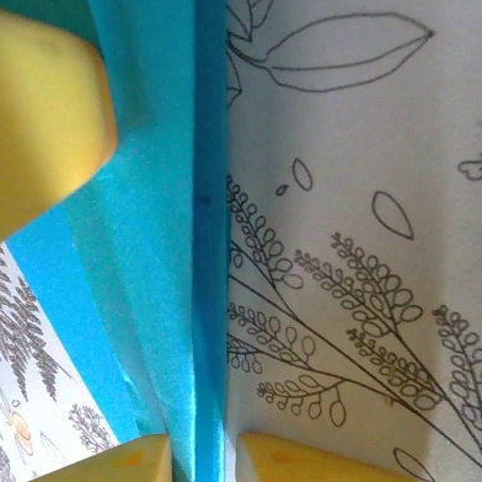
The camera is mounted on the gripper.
Q: Determine whether the paper @ (411, 189) is within 10 cm of the end-effector fingertips. (yes/no)
A: Yes
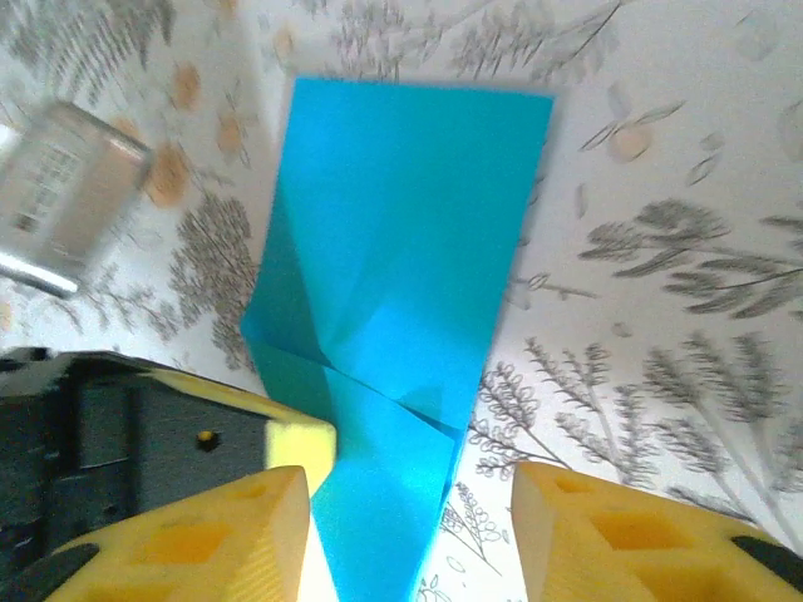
Q: Determine whether the paper @ (405, 182) is within 4.5 cm of the end-effector fingertips. (yes/no)
A: No
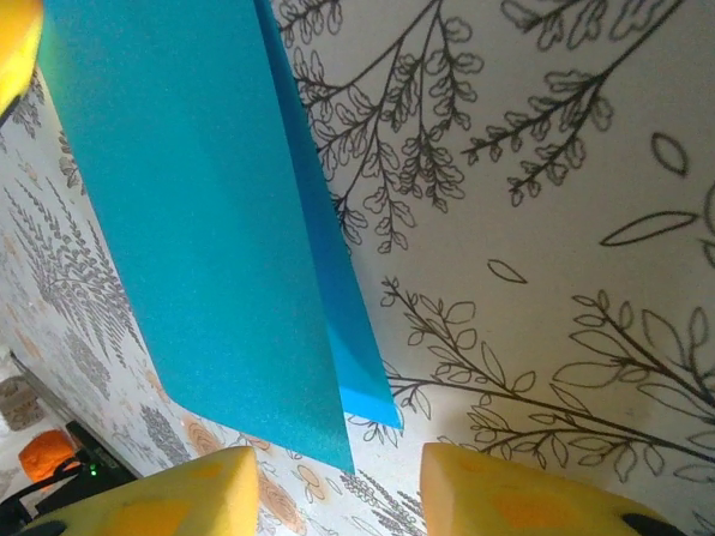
Q: Determine whether the teal paper @ (167, 102) is within 4.1 cm of the end-effector fingertips. (yes/no)
A: No
